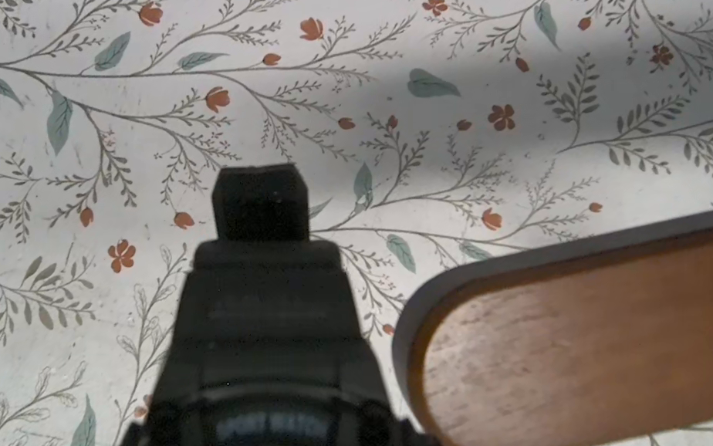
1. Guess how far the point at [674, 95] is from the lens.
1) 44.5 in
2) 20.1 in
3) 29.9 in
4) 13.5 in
4
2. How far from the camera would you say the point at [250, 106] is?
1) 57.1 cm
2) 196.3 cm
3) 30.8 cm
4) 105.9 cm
3
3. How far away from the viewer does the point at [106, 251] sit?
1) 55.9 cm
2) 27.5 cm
2
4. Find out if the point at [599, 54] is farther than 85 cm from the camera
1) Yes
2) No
2
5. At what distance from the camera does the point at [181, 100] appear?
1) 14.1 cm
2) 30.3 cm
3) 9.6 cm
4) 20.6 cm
2
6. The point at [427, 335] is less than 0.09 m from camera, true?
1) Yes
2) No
2
